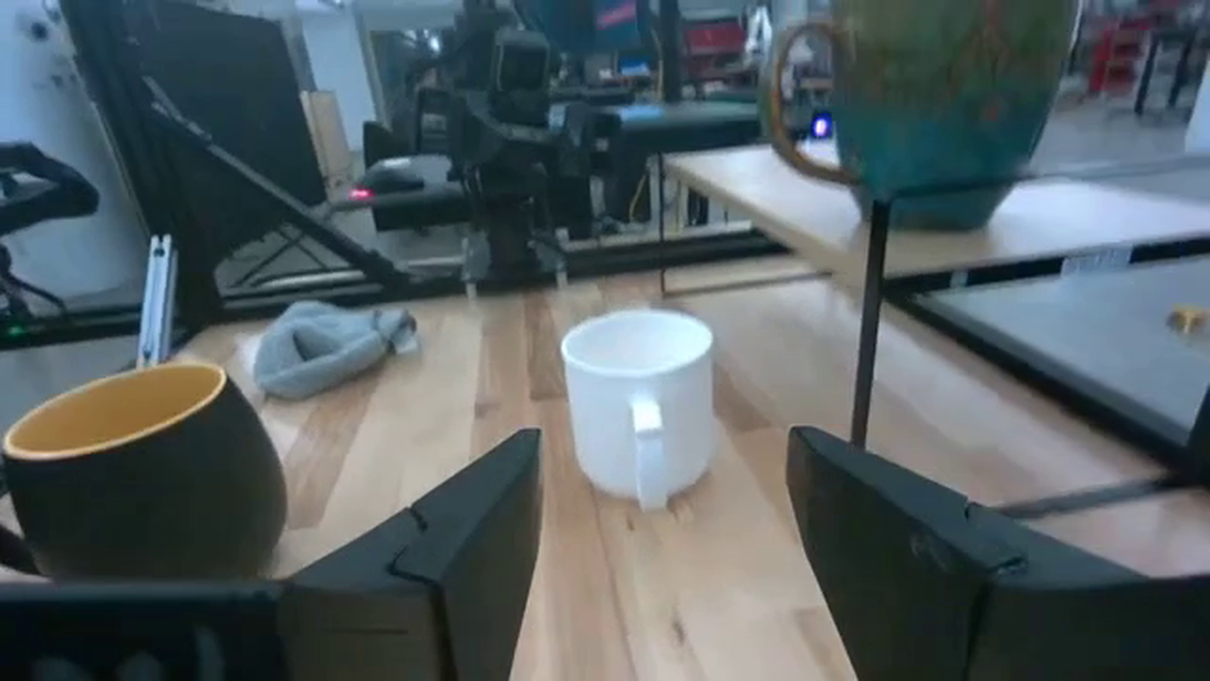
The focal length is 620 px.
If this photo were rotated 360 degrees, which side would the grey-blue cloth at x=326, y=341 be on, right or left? Left.
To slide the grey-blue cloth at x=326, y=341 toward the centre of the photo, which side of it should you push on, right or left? Left.
